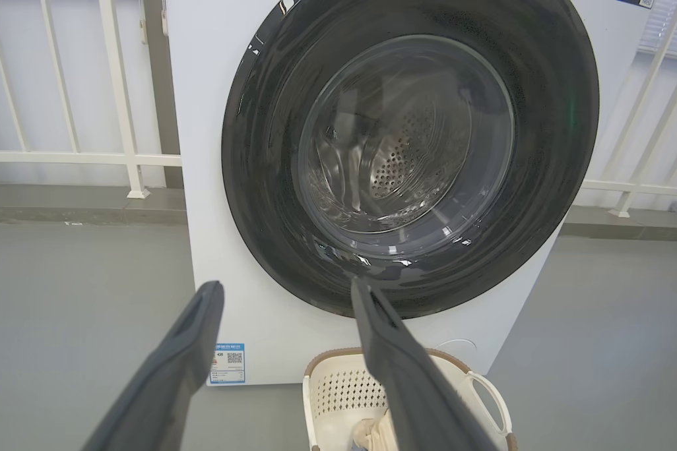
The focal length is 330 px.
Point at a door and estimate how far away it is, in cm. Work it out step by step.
Pixel: (272, 217)
Endpoints: (222, 159), (590, 159)
Apparent span = 590 - 222 = 368 px
Real span ≈ 45.7 cm
Distance = focal length * real span / apparent span = 330 * 45.7 / 368 = 41.0 cm
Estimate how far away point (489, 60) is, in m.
0.365
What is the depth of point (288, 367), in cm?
57.6
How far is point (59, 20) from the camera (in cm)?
94.8
